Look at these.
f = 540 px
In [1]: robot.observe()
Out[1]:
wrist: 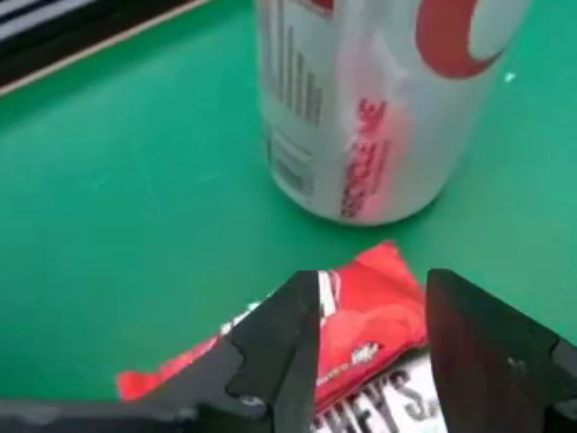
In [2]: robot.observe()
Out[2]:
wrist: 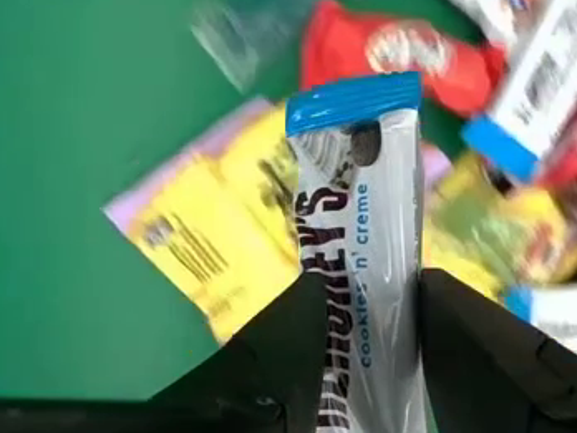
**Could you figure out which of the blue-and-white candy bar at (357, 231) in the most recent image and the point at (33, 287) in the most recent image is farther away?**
point at (33, 287) in the most recent image

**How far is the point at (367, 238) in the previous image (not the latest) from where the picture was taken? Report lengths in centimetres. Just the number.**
17.6

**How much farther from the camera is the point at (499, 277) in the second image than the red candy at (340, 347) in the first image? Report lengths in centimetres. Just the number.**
9.5

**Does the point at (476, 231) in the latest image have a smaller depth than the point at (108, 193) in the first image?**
no

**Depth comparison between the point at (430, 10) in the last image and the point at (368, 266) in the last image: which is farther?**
point at (430, 10) in the last image

